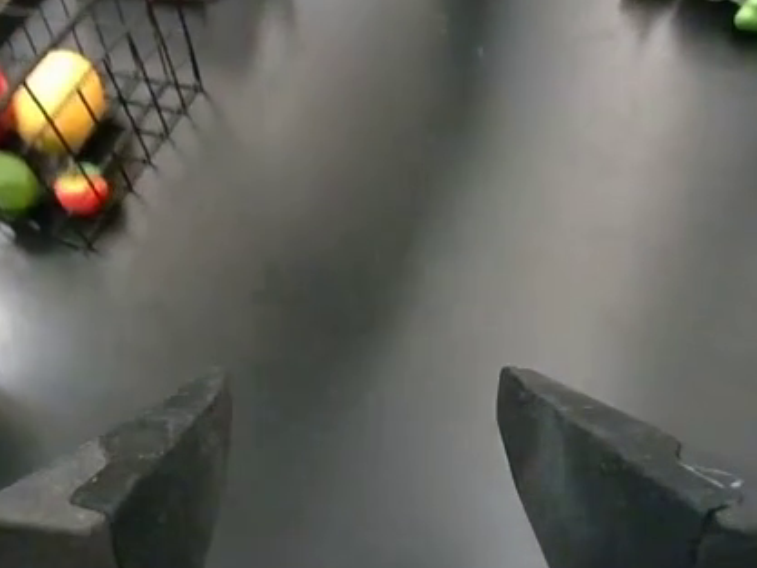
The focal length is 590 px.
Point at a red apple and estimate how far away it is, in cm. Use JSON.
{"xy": [80, 184], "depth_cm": 38.2}
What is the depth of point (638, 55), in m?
0.381
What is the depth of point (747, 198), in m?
0.315
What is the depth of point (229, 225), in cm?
37.5
